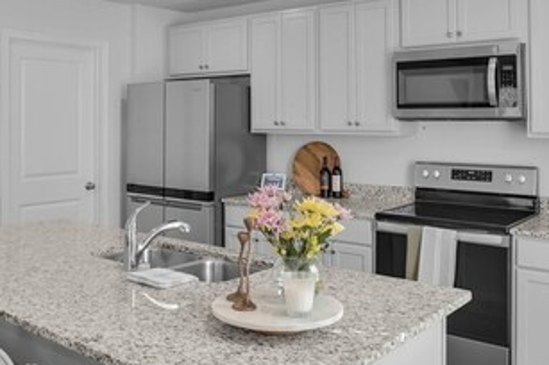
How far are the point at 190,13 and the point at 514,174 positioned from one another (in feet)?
9.63

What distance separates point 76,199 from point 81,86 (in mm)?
853

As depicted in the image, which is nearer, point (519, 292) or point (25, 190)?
point (519, 292)

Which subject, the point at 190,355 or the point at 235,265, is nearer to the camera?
the point at 190,355

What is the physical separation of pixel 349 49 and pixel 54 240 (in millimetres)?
2305

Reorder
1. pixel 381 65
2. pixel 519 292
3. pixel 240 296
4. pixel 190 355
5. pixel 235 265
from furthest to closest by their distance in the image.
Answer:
pixel 381 65
pixel 519 292
pixel 235 265
pixel 240 296
pixel 190 355

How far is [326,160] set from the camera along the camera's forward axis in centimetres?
462

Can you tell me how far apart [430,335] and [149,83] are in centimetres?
330

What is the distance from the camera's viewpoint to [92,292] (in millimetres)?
1949

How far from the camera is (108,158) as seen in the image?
478cm

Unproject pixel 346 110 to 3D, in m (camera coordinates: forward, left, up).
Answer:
(4.18, -0.47, 0.49)

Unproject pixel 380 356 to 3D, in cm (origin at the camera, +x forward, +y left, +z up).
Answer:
(151, -24, -40)

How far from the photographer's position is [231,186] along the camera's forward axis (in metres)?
4.54

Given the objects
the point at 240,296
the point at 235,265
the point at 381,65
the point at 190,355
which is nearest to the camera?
the point at 190,355

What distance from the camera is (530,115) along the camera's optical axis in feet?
11.6

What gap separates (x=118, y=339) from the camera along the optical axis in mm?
1544

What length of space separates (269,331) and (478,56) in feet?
8.33

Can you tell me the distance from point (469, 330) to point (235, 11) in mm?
3018

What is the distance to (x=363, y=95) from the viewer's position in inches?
161

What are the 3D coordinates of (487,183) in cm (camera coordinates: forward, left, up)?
(391, -128, 0)

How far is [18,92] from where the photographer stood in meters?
4.18

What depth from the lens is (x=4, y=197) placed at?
412 centimetres

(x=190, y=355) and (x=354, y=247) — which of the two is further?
(x=354, y=247)
